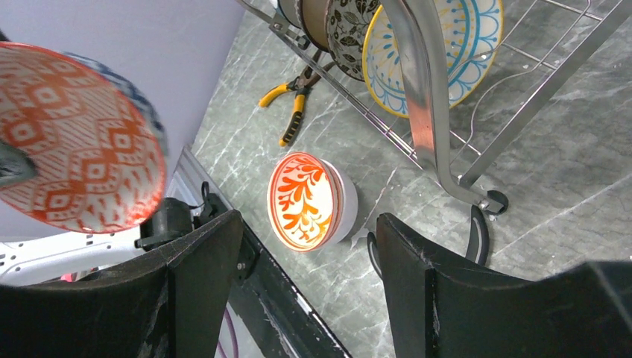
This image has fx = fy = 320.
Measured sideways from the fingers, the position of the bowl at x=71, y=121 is 12.5 cm to the left.
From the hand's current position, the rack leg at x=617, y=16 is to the right.
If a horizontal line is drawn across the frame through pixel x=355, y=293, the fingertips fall above it.
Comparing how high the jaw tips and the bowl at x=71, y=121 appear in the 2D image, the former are lower.
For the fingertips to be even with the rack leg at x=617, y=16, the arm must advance 17.5 cm.
